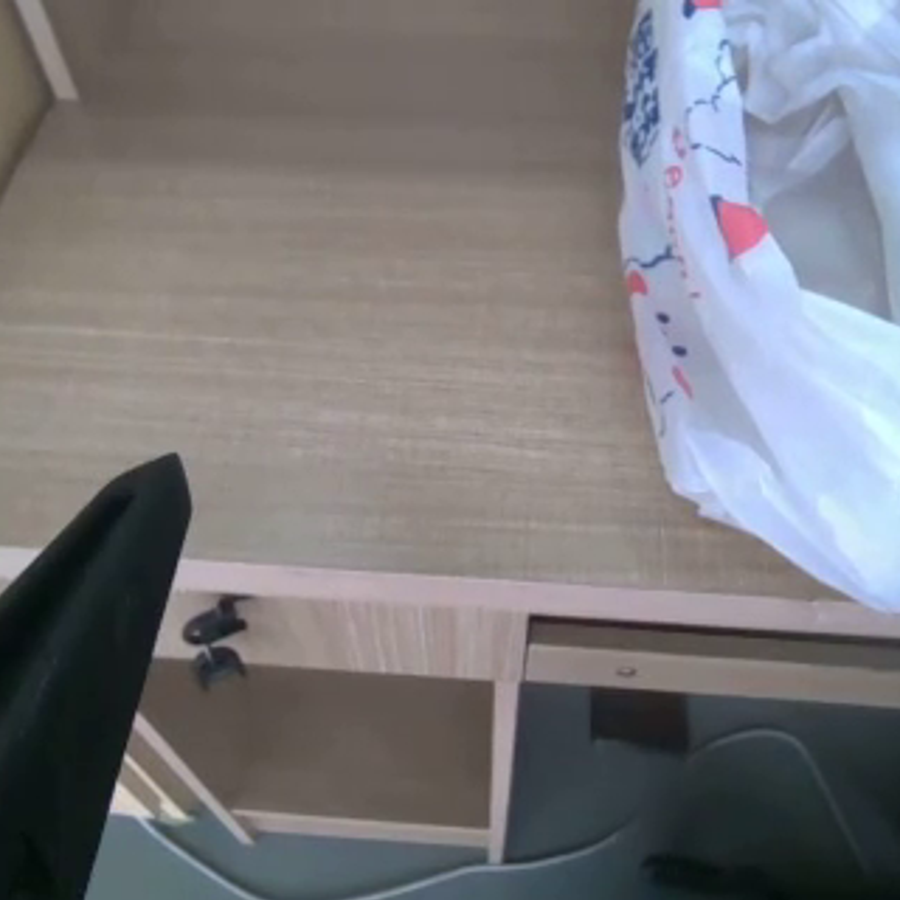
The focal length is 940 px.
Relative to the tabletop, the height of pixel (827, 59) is 0.06 meters.
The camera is 0.34 meters above the tabletop.
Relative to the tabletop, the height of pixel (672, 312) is 0.03 meters.
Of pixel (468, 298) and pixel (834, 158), pixel (468, 298) is lower.
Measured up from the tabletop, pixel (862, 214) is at 0.02 meters.
